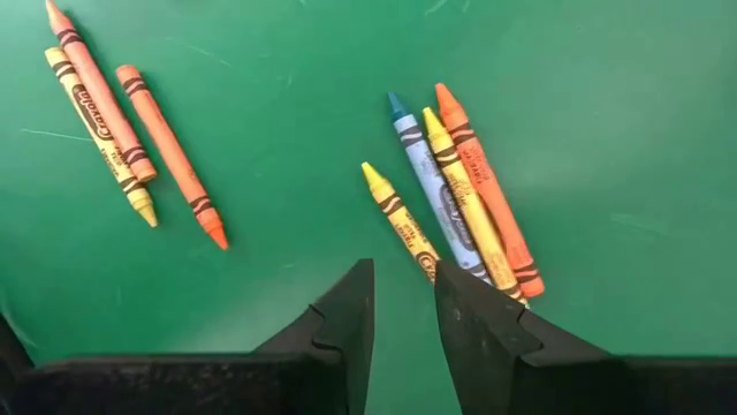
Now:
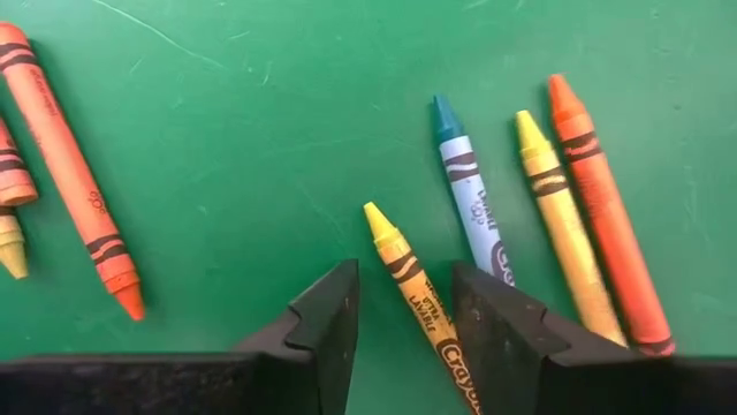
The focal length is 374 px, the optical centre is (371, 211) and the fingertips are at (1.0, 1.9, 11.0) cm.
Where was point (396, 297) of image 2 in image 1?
[386, 225]
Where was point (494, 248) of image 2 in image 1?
[441, 189]
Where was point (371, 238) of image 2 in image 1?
[367, 185]
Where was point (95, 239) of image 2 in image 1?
[193, 199]
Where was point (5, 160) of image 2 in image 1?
[137, 153]
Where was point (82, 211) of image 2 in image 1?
[184, 182]
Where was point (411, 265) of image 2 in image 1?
[395, 203]
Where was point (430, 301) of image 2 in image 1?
[409, 226]
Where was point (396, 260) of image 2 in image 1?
[384, 200]
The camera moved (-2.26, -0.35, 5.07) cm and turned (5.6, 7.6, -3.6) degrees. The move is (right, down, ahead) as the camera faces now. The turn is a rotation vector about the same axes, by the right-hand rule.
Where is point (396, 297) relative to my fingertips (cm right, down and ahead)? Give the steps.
Same point in image 1: (386, 225)
Lens distortion: small
Corrected for the turn = (386, 225) rotated by (-5.6, -7.6, 3.6) degrees = (334, 261)
Disparity in x = 334 - 396 = -62 px
Pixels from centre = 334 - 371 = -37 px
Depth = (focal length · move right - pixels from centre · move ahead) / disparity = (374 · (-2.26) - (-37) · 5.07) / (-62) = (-845.24 - (-187.59)) / (-62) = -657.65 / (-62) = 10.6 cm
Right of the camera = (x - centre x) · depth / focal length = (396 - 371) · 10.6 / 374 = 0.7 cm
Down from the camera = (y - centre y) · depth / focal length = (297 - 211) · 10.6 / 374 = 2.4 cm
From the fingertips = (right, down, depth) - fingertips = (0.7, 2.4, 10.6) - (1.0, 1.9, 11.0) = (-0.3, 0.5, -0.4) cm
Is that point where the fingertips would close? yes
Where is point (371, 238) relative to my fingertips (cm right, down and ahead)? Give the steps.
Same point in image 1: (367, 185)
Lens distortion: small
Corrected for the turn = (367, 185) rotated by (-5.6, -7.6, 3.6) degrees = (318, 220)
Disparity in x = 318 - 371 = -53 px
Pixels from centre = 318 - 371 = -53 px
Depth = (focal length · move right - pixels from centre · move ahead) / disparity = (374 · (-2.26) - (-53) · 5.07) / (-53) = (-845.24 - (-268.71)) / (-53) = -576.53 / (-53) = 10.9 cm
Right of the camera = (x - centre x) · depth / focal length = (371 - 371) · 10.9 / 374 = 0.0 cm
Down from the camera = (y - centre y) · depth / focal length = (238 - 211) · 10.9 / 374 = 0.8 cm
From the fingertips = (right, down, depth) - fingertips = (0.0, 0.8, 10.9) - (1.0, 1.9, 11.0) = (-1.0, -1.1, -0.1) cm
Is that point where the fingertips would close? maybe
